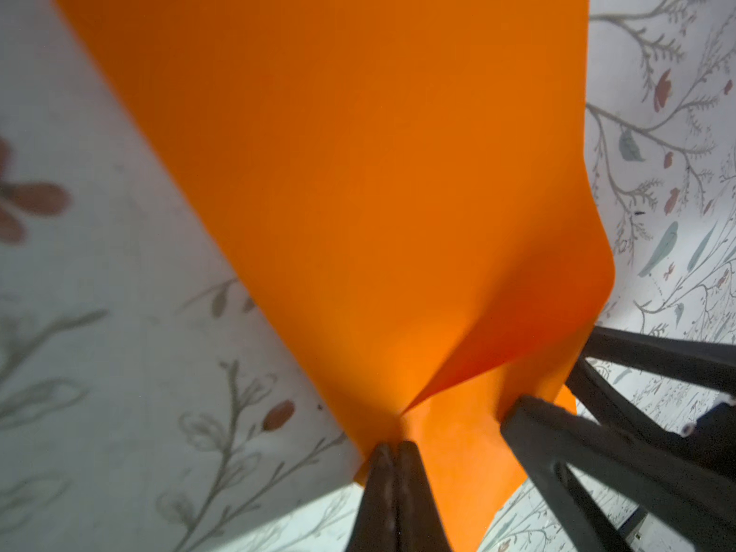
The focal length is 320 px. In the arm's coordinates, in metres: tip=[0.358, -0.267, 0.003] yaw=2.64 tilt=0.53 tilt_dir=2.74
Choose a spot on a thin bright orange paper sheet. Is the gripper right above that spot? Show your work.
Thin bright orange paper sheet: pixel (364, 136)
Where the gripper would land: (389, 450)
Gap right in the picture ≈ -0.006 m
Gap up in the picture ≈ 0.083 m
Picture right, in the arm's axes = (cos(yaw), sin(yaw)) = (cos(2.64), sin(2.64)) = (-0.877, 0.481)
Picture up, in the arm's axes = (-sin(yaw), cos(yaw)) = (-0.481, -0.877)
Move = gap right × picture right + gap up × picture up = -0.006 × (-0.877, 0.481) + 0.083 × (-0.481, -0.877) = (-0.035, -0.076) m
Target = tip + move = (0.358, -0.267) + (-0.035, -0.076) = (0.323, -0.343) m
Distance to move = √((-0.035)² + (-0.076)²) = 0.084 m
Lined up (within 0.02 m)? 0.084 ≥ 0.02, so no
